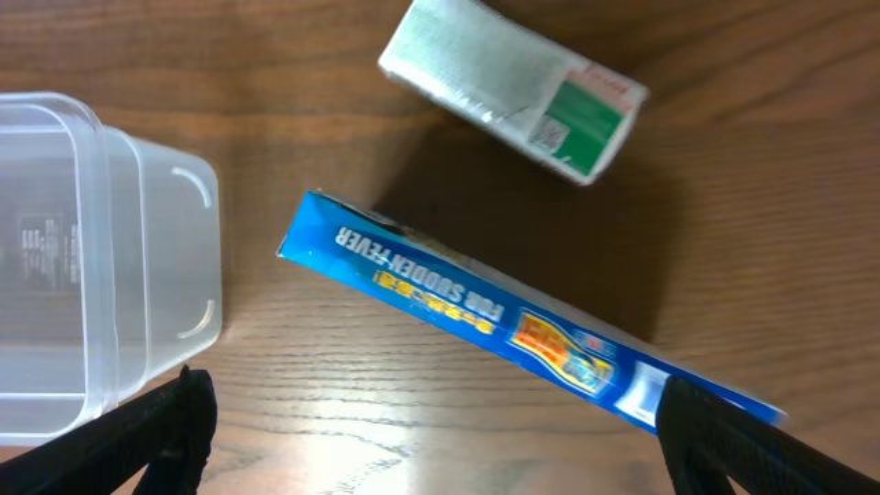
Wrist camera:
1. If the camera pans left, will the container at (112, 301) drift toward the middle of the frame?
yes
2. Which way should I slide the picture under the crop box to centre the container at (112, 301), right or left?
right
